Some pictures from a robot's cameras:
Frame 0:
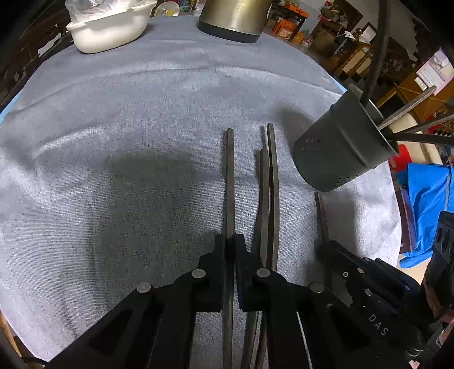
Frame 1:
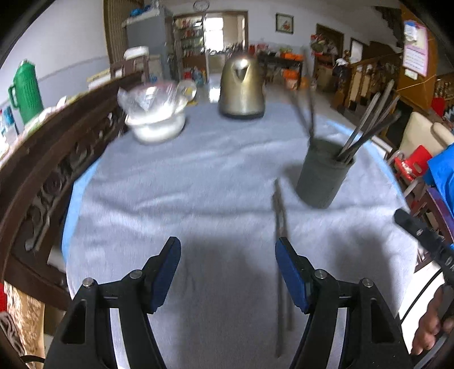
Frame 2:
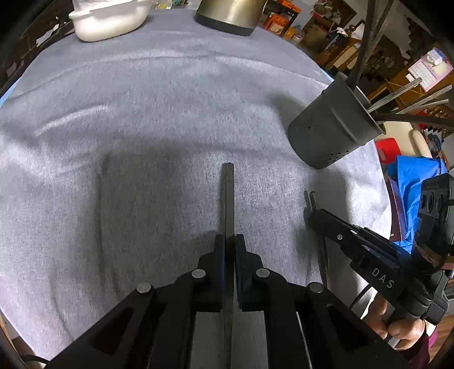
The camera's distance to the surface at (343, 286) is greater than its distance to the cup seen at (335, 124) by 2.7cm.
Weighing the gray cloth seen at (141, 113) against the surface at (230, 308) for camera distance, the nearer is the surface at (230, 308).
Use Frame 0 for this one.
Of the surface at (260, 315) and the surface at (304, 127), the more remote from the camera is the surface at (304, 127).
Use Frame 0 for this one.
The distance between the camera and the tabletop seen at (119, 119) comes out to 13.4cm.
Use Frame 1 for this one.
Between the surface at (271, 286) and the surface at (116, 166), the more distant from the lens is the surface at (116, 166).
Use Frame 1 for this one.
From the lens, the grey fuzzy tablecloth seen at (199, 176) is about 33.3cm away.
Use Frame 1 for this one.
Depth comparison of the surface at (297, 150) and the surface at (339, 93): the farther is the surface at (339, 93).
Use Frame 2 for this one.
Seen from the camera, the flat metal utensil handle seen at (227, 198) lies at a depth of 13.4cm.
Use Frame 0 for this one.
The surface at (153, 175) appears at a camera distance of 12.7cm.
